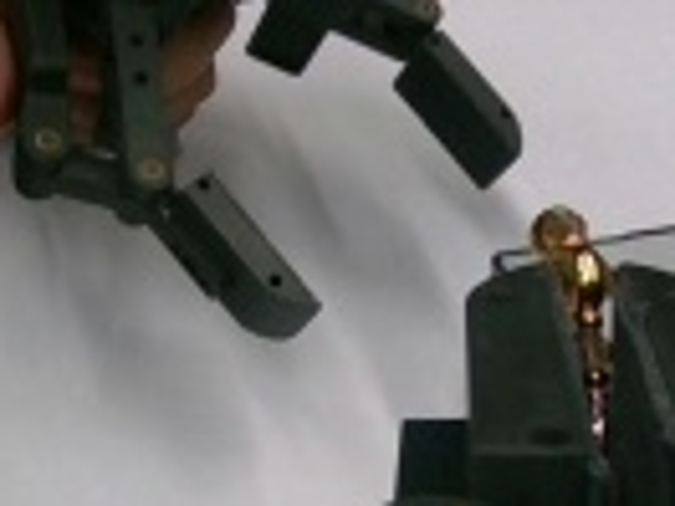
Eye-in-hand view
The distance between the lens and point (554, 58) is 41 centimetres.
Point (125, 472) appears at a camera distance of 27 centimetres.
Looking at point (79, 488) and point (53, 268), the camera sits closer to point (79, 488).
Relative to the camera, point (201, 329) sits at a depth of 30 centimetres.
